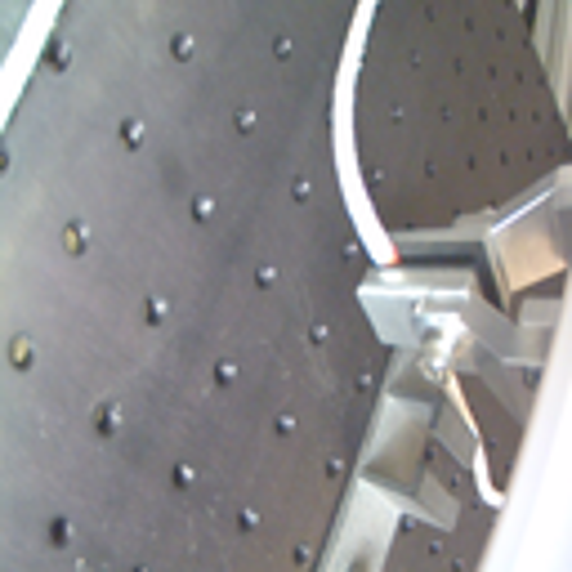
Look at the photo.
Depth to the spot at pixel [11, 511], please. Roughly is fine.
I'd say 10 cm.

